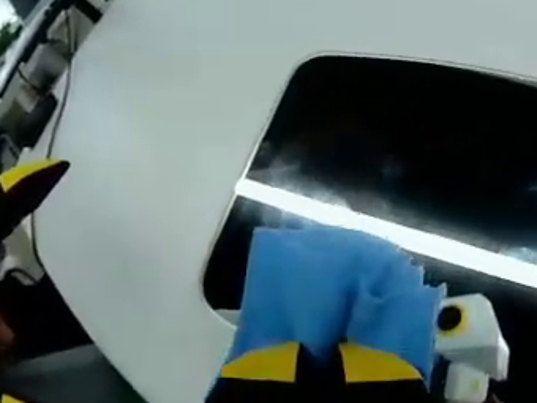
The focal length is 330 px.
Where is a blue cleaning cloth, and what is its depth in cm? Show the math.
Location: (324, 286)
Endpoints: (334, 348), (347, 230)
Span in pixels = √((347 − 334)² + (348 − 230)²) = 119 px
Real span ≈ 4.3 cm
Distance from the camera = focal length × real span / span in pixels = 330 × 4.3 / 119 = 11.9 cm
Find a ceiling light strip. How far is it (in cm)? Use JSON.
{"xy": [419, 242], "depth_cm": 13.2}
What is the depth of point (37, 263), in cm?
27.6
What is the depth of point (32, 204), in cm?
16.3
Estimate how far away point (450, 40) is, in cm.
16.6
